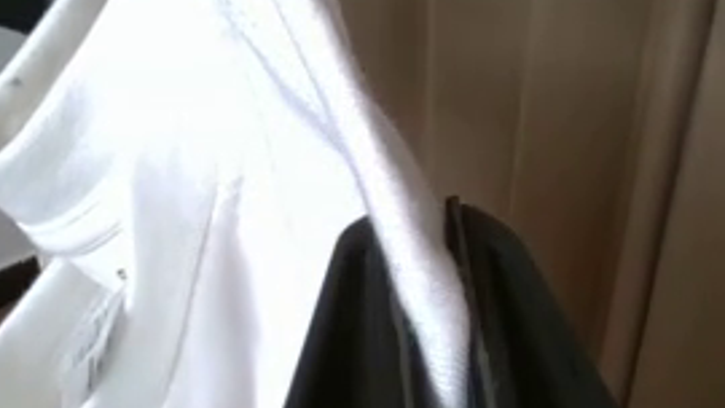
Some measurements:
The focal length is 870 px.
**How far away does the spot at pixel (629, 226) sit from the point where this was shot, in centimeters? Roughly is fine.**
95 centimeters

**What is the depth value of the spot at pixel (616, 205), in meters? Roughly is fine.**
0.95 meters

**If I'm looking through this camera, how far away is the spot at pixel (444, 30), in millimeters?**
1007 millimeters

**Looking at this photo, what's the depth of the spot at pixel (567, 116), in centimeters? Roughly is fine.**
94 centimeters

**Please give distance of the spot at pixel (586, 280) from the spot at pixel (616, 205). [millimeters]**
127 millimeters

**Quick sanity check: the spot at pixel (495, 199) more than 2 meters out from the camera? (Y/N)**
N

